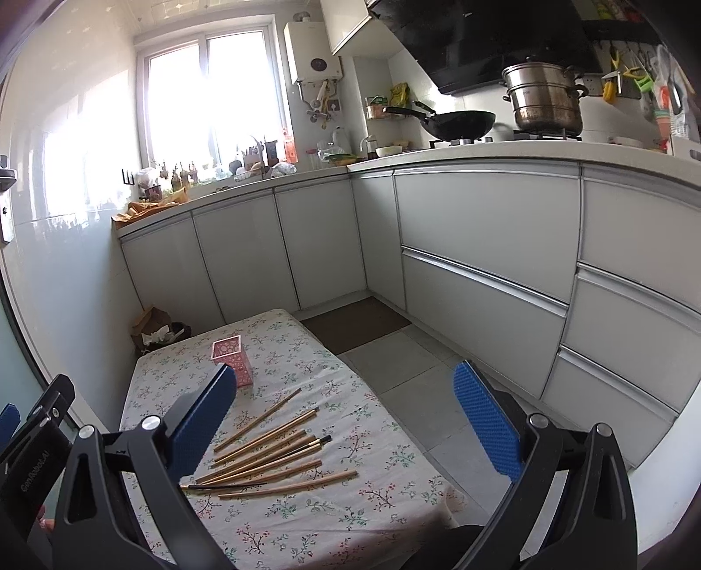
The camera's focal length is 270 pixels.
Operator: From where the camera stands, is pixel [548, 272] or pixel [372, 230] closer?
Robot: Pixel [548, 272].
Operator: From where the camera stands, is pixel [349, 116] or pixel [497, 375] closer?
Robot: Pixel [497, 375].
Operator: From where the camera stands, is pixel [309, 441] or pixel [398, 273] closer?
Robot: Pixel [309, 441].
